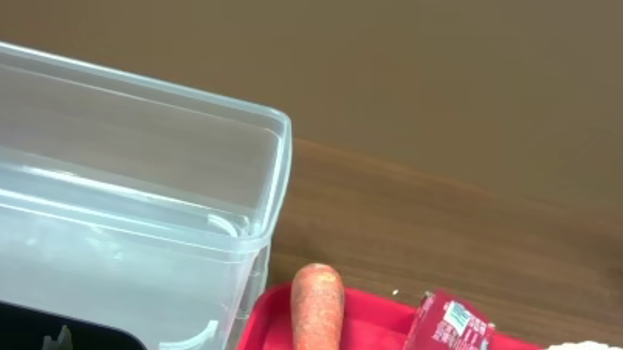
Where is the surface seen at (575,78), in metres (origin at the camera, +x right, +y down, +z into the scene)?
(0.301, -0.110, 0.569)

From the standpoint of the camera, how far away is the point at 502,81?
1.897ft

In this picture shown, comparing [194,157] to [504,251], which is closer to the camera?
[194,157]

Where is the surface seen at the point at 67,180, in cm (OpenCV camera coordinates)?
(-20.2, 0.5, 42.0)

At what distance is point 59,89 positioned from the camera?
0.390 m

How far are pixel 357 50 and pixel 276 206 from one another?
1.134 ft

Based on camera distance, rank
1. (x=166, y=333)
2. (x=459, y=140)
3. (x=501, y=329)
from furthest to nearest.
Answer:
(x=459, y=140) → (x=501, y=329) → (x=166, y=333)

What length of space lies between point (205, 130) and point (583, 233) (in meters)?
0.466

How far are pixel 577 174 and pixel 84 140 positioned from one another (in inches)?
21.93

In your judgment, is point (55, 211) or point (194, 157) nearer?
point (55, 211)

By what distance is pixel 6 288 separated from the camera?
310 mm

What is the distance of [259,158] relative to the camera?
1.321 feet

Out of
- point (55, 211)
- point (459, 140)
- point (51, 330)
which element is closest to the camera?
point (55, 211)

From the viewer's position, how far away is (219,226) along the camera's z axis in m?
0.416

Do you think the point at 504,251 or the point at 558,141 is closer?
the point at 504,251

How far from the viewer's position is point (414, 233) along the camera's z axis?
1.629 feet

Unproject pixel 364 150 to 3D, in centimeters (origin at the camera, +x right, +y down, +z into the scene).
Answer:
(6.7, -2.9, 63.2)

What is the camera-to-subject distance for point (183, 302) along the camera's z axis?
1.094 ft

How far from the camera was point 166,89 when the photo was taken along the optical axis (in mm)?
385

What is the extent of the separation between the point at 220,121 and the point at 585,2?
0.413 meters

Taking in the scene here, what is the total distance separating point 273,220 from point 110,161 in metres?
0.214

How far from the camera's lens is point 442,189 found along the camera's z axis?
60.0 centimetres

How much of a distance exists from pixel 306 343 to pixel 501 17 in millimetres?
427
